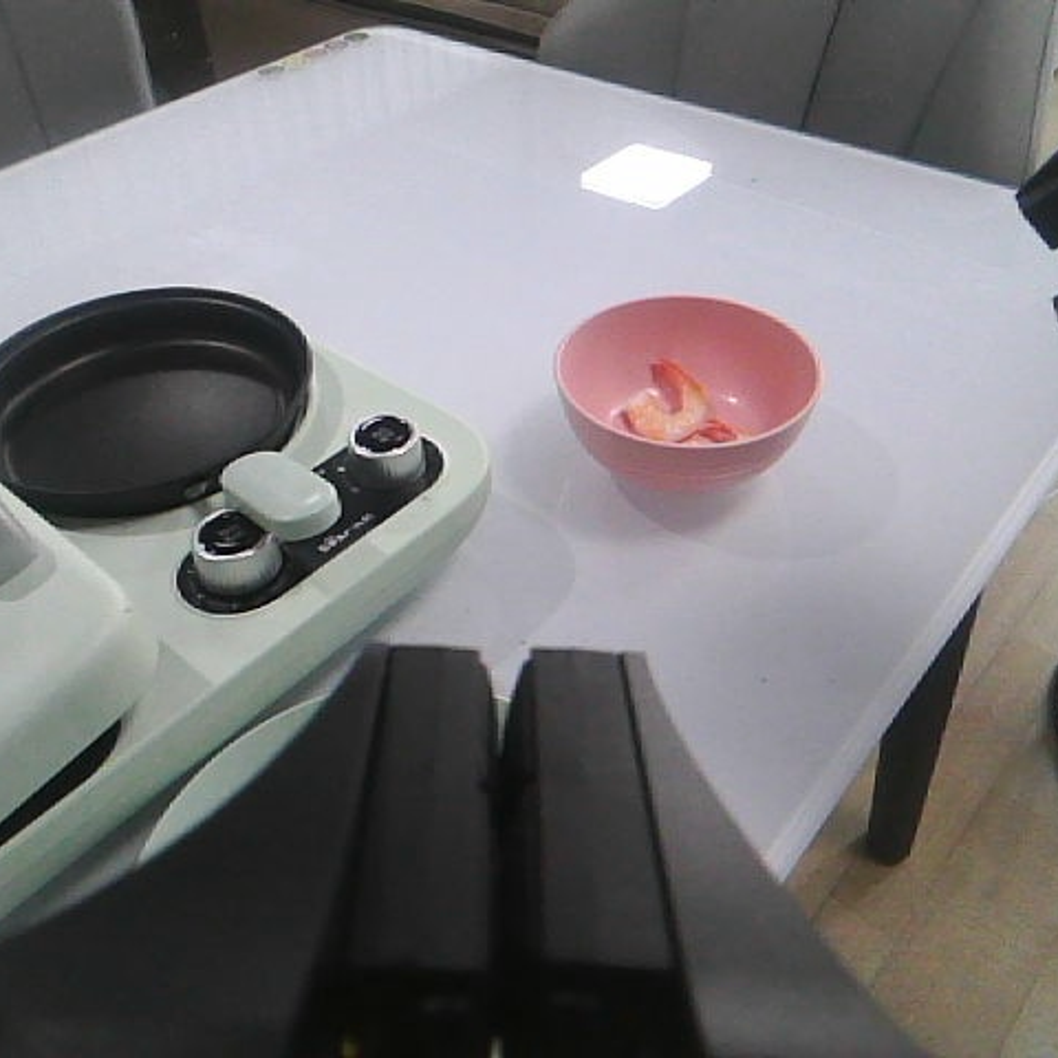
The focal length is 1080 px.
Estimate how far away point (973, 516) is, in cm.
54.7
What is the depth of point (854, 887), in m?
1.262
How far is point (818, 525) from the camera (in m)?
0.545
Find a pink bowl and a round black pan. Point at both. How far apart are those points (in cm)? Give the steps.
Pink bowl: pixel (761, 375), depth: about 58.7 cm
Round black pan: pixel (115, 408), depth: about 55.2 cm
Gap in the image plane: about 33.8 cm
Depth gap = 58.7 - 55.2 = 3.5 cm
Distance = sqrt(gap in the image plane^2 + depth gap^2) = sqrt(33.8^2 + 3.5^2) = 34.0 cm
